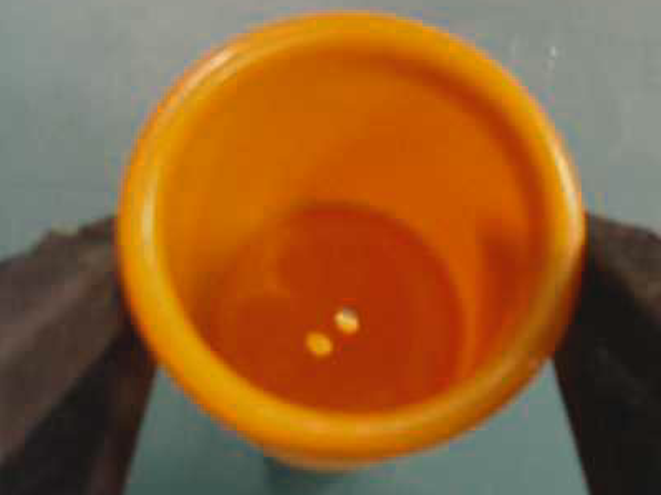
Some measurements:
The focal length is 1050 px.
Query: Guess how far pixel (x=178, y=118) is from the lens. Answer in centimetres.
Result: 12.6 centimetres
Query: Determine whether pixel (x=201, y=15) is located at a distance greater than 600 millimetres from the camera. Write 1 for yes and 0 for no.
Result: 0
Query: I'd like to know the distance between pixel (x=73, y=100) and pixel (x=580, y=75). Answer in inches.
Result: 5.2 inches
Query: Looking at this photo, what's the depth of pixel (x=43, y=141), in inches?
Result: 10.3 inches
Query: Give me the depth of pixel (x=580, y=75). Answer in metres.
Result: 0.279 metres
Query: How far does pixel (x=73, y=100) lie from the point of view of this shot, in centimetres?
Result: 26.5 centimetres
